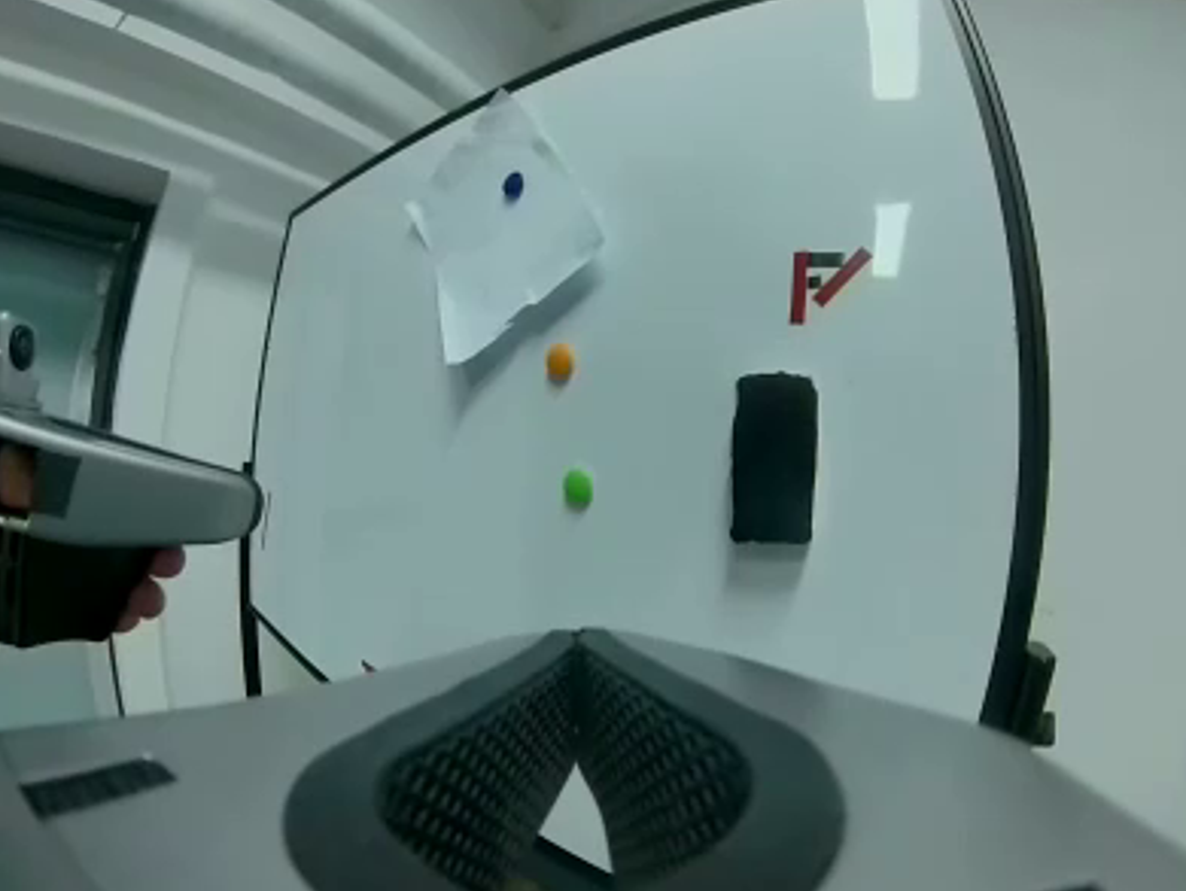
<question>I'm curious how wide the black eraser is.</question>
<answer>Somewhere near 54 millimeters.</answer>
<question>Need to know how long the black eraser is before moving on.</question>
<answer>Roughly 111 millimeters.</answer>
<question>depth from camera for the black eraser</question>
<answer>Somewhere near 290 millimeters.</answer>
